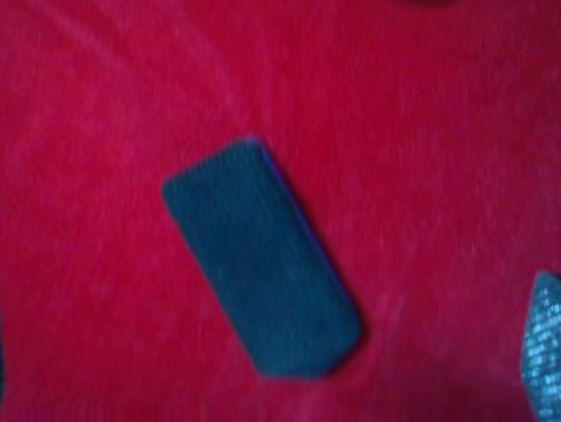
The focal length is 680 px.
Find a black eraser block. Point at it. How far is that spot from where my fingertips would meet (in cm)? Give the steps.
Where the fingertips would meet: pixel (256, 322), depth ≈ 12.0 cm
Black eraser block: pixel (260, 255), depth ≈ 31.8 cm
Ahead = object depth - fingertip depth = 31.8 - 12.0 = 19.8 cm
Right of the fingertips ≈ 0.6 cm
Down from the fingertips ≈ 1.8 cm
Total distance = √(ahead² + right² + down²) = √(19.8² + 0.6² + 1.8²) = 19.9 cm
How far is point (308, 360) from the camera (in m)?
0.324
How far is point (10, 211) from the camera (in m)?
0.361
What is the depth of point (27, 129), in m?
0.354
